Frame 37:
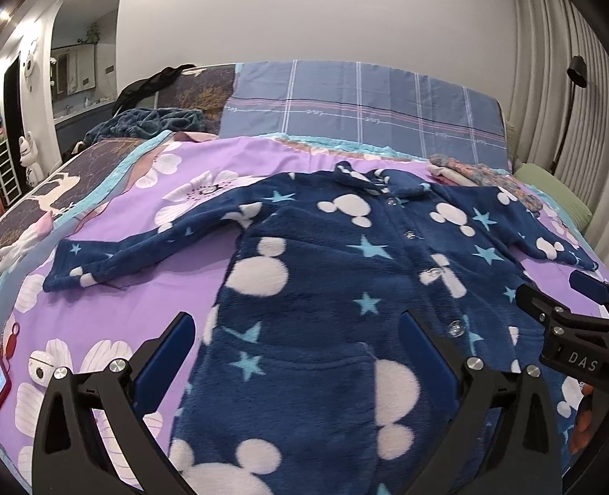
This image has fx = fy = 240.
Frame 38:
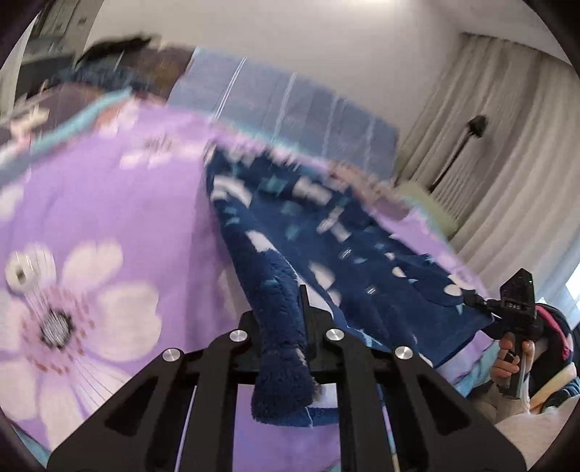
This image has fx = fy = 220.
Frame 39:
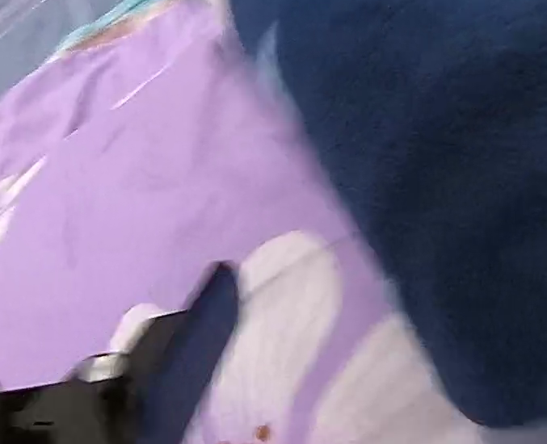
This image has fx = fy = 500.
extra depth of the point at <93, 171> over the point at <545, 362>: 10.5 inches
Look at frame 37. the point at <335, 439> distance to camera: 4.9 inches
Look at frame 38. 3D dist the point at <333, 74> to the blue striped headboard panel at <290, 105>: 18.6 inches
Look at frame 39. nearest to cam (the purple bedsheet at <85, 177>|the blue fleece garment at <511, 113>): The blue fleece garment
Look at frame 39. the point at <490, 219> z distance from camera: 4.0 inches
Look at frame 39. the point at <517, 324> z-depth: 3.9 inches
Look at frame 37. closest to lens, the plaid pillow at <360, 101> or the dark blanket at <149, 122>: The dark blanket
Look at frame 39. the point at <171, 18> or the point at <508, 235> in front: The point at <508, 235>
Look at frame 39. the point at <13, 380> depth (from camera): 10.6 inches
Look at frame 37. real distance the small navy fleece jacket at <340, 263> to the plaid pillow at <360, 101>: 37.5 inches
